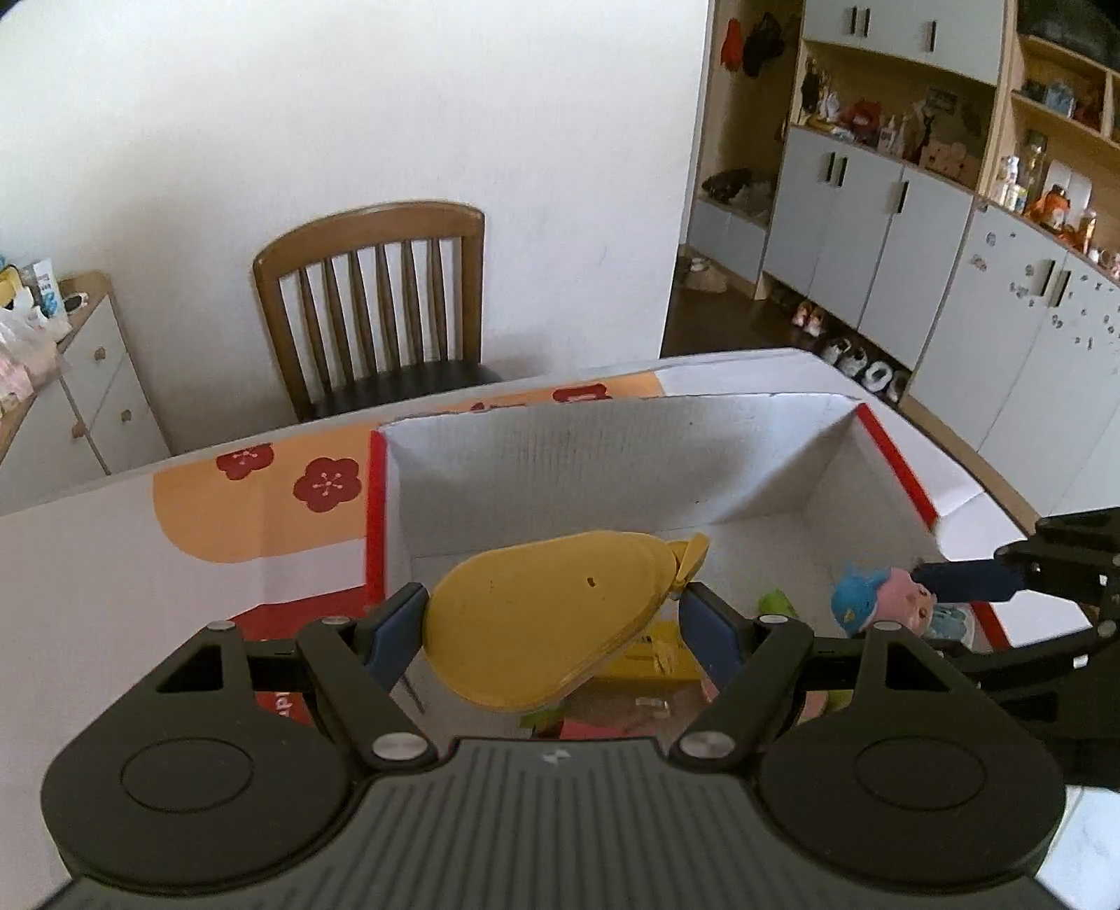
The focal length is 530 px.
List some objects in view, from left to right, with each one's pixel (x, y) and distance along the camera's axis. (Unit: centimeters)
- brown wooden chair: [347, 306]; 96.4 cm
- white drawer cabinet: [724, 235]; 256.0 cm
- white cardboard box: [791, 493]; 33.4 cm
- white drawer cabinet: [807, 193]; 194.8 cm
- shoe: [815, 325]; 221.4 cm
- shoe: [838, 348]; 204.5 cm
- shoe: [851, 365]; 198.8 cm
- shoe: [878, 378]; 192.7 cm
- shoe: [897, 388]; 186.1 cm
- white drawer cabinet: [925, 232]; 147.9 cm

